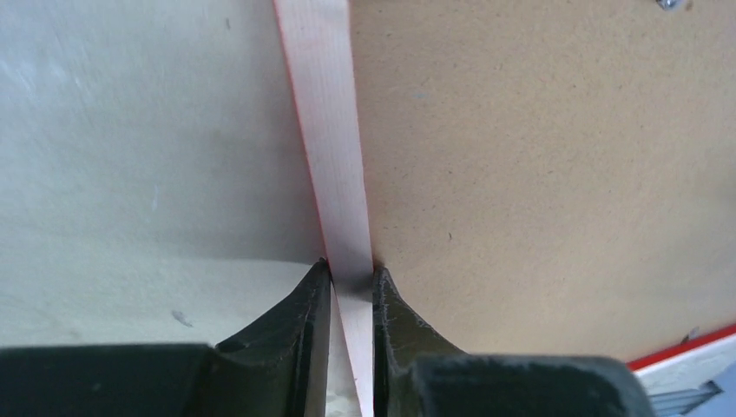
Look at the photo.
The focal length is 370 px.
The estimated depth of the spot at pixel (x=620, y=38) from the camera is 123 mm.
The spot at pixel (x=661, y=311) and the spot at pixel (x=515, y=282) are 188 mm apart.
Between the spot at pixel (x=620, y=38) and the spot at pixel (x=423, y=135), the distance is 73 mm.
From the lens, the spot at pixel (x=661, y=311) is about 298 mm away.
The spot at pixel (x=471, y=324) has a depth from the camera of 216 mm.
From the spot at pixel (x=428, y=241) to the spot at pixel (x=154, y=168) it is 106 mm.
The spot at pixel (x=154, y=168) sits 111 mm from the camera.
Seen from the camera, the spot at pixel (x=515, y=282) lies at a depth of 202 mm.
